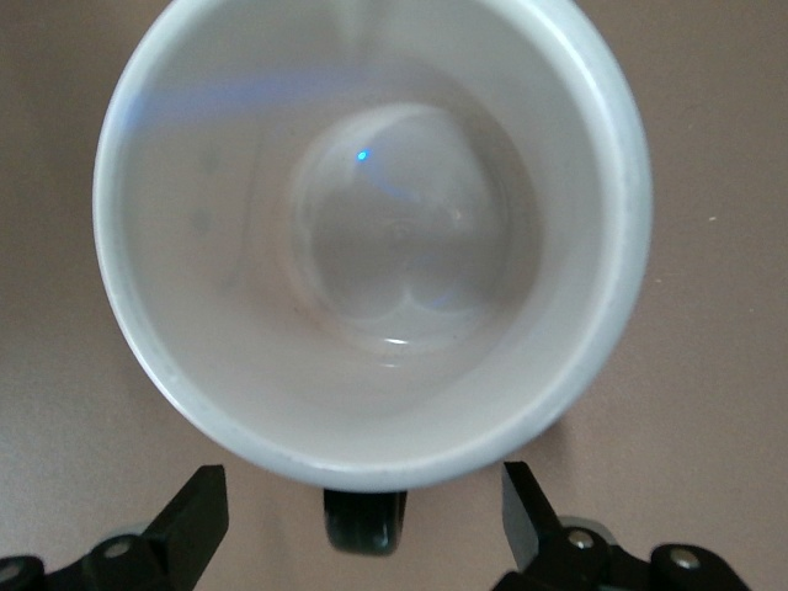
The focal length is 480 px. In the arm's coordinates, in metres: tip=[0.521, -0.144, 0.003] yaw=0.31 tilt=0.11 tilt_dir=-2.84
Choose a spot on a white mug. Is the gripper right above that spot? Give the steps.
White mug: pixel (369, 234)
Spot straight below the gripper: (365, 470)
Gap right in the image ≈ 0.003 m
Gap up in the image ≈ 0.080 m
Image right, in the arm's axes = (cos(yaw), sin(yaw)) = (cos(0.31), sin(0.31)) = (0.952, 0.305)
Image up, in the arm's axes = (-sin(yaw), cos(yaw)) = (-0.305, 0.952)
Move = gap right × image right + gap up × image up = 0.003 × (0.952, 0.305) + 0.080 × (-0.305, 0.952) = (-0.022, 0.077) m
New position = tip + move = (0.521, -0.144) + (-0.022, 0.077) = (0.499, -0.067) m
Length of the move = √((-0.022)² + 0.077²) = 0.080 m
Lined up (within 0.02 m)? 0.080 ≥ 0.02, so no
